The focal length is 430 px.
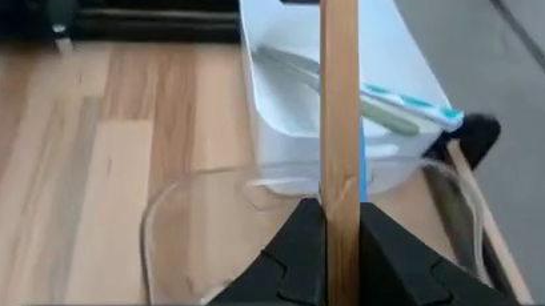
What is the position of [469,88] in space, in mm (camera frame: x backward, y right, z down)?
(-1842, 863, -283)

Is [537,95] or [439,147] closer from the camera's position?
[439,147]

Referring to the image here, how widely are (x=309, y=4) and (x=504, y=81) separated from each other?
72.11 inches

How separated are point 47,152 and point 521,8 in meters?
2.684

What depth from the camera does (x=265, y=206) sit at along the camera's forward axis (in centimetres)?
33.0

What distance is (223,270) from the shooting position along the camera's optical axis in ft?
0.971

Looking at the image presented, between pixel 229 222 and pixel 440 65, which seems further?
pixel 440 65

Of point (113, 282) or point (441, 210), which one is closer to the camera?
point (113, 282)

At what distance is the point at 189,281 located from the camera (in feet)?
0.949

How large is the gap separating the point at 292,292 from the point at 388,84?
0.292 meters

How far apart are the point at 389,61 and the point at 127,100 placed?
8.91 inches

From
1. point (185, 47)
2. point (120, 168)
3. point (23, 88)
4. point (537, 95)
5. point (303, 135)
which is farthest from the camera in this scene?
point (537, 95)

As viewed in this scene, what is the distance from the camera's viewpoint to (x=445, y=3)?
2290 millimetres

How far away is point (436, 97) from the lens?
301mm

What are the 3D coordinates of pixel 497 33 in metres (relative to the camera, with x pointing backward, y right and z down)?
(-2.153, 1.161, -0.615)

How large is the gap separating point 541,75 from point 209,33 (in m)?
2.044

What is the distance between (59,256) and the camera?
29.2cm

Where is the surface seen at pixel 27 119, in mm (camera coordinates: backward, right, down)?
(-361, -198, -28)

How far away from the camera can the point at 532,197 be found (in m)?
1.489

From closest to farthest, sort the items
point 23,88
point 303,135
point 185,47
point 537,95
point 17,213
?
point 303,135 → point 17,213 → point 23,88 → point 185,47 → point 537,95

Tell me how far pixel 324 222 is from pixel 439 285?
3.1cm

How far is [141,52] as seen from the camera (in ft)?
1.407

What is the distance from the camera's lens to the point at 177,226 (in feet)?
1.028
